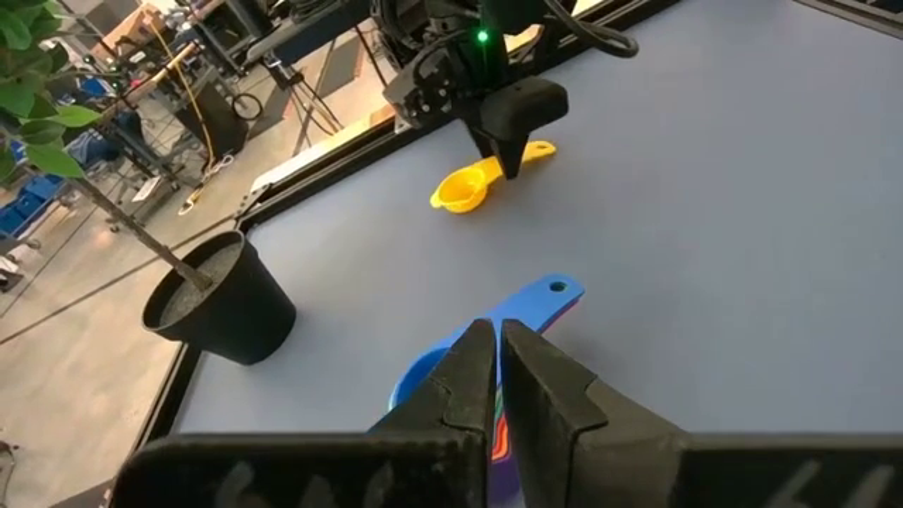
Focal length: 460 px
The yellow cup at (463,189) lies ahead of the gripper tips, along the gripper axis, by 36.6 centimetres.
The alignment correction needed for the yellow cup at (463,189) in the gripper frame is 0.3 centimetres left and 3.8 centimetres down.
